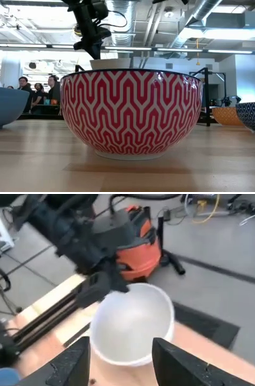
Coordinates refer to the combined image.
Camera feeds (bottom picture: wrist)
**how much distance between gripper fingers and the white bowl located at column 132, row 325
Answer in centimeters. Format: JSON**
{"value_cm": 32.2}

